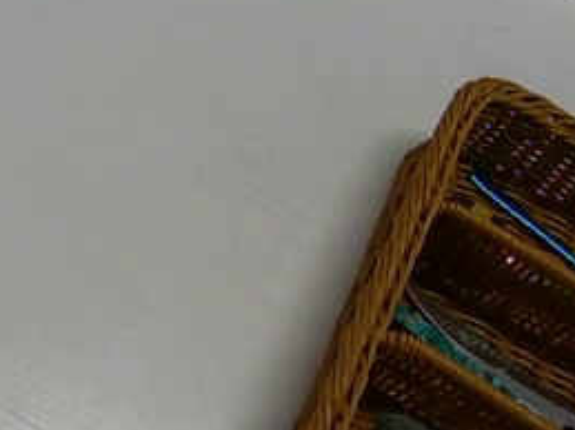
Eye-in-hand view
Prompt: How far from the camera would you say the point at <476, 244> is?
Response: The depth is 46.4 cm.

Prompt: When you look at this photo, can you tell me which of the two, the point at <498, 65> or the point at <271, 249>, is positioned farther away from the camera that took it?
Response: The point at <498, 65> is further away.

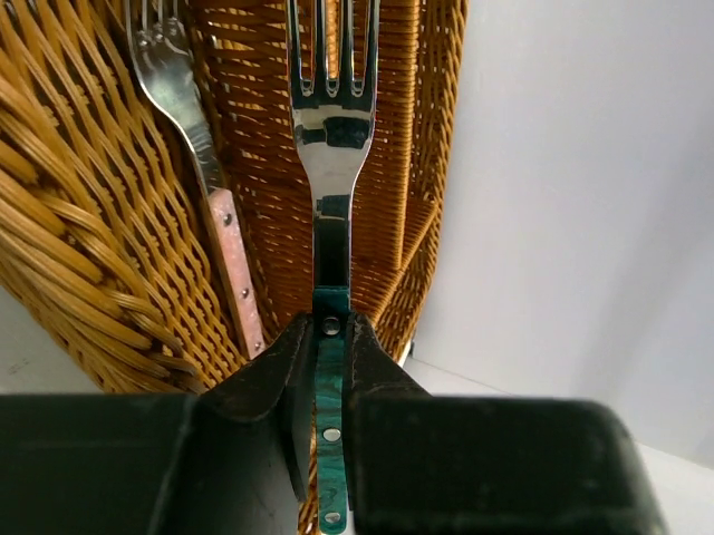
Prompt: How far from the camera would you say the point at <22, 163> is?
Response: The depth is 6.6 cm.

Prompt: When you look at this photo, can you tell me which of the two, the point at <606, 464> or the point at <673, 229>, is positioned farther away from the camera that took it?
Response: The point at <673, 229> is further away.

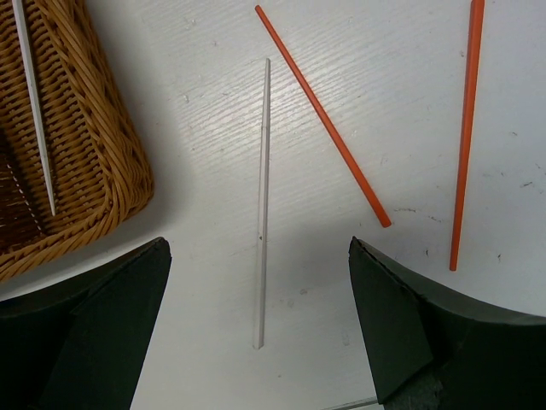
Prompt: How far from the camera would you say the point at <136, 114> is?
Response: The depth is 27.0 cm.

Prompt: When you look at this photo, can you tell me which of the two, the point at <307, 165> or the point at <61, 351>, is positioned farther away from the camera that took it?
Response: The point at <307, 165> is further away.

